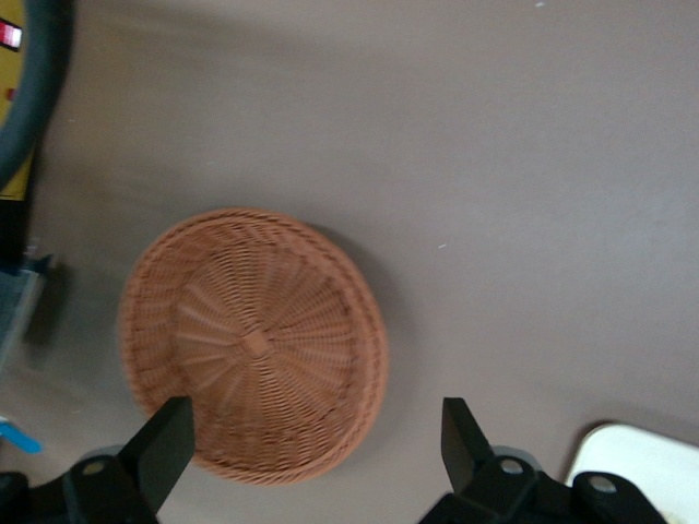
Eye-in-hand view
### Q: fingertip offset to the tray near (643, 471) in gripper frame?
To bring the fingertips to the tray near (643, 471), the gripper must move 30.2 cm right, 18.9 cm down and 22.4 cm forward.

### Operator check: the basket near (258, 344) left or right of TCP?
To center on the basket near (258, 344), the arm must translate left.

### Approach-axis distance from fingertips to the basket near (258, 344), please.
The gripper's remaining advance to be level with the basket near (258, 344) is 29.2 cm.

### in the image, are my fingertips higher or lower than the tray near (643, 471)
The fingertips are higher in the image.

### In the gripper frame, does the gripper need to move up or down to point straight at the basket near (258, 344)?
For pointing at the basket near (258, 344), the required vertical shift in gripper coordinates is down.

